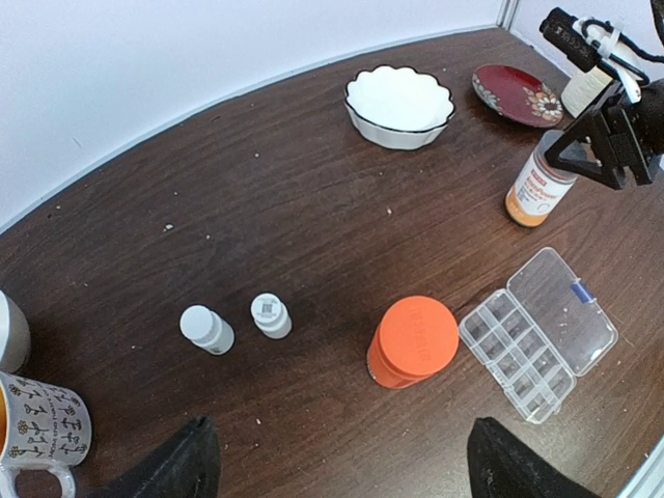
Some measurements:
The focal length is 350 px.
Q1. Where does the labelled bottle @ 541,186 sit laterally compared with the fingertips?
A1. The lateral shift required before the jaws line up with the labelled bottle @ 541,186 is 195 millimeters right.

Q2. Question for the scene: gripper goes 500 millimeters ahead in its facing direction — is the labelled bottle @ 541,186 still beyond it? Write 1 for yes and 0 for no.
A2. 0

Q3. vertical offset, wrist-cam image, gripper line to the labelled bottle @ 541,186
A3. Relative to where the jaws point in the wrist view, the labelled bottle @ 541,186 is 28 millimeters up.

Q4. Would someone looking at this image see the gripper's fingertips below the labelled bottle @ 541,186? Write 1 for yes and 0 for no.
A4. 1.

